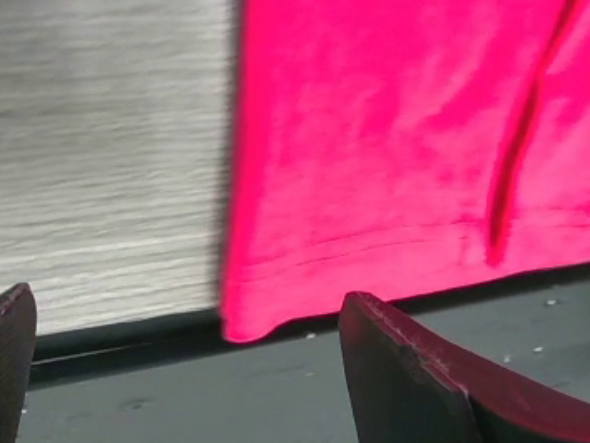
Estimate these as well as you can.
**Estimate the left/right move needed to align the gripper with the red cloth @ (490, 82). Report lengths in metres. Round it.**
right: 0.10 metres

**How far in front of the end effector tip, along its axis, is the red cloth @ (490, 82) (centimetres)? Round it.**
9 centimetres

